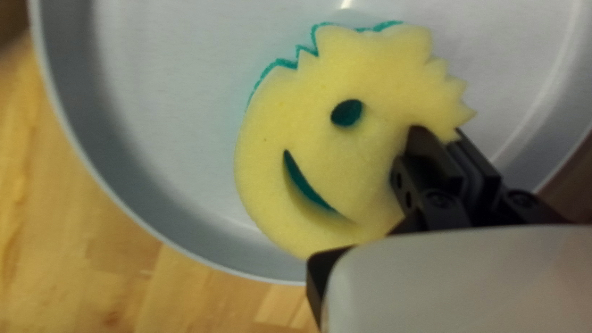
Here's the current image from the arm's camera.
depth from camera for the point at (62, 298)
Roughly is fine.
=> 21 centimetres
Check if the point at (512, 290) is closer to camera than the point at (429, 73).
=> yes
So how far away from us is the point at (93, 163) in this picture? Roughly is fine.
=> 15 centimetres
From the camera's point of view, is the point at (539, 31) or the point at (59, 70) farther away?
=> the point at (539, 31)
What's the camera depth reading for the point at (342, 237)? Roughly is fine.
=> 16 centimetres
Roughly how far is the point at (93, 163) from the point at (512, 290) in the actual scene? Roughly is fine.
=> 15 centimetres
What's the distance between the point at (59, 70) and the point at (429, 73)? Roughly is fine.
=> 14 centimetres
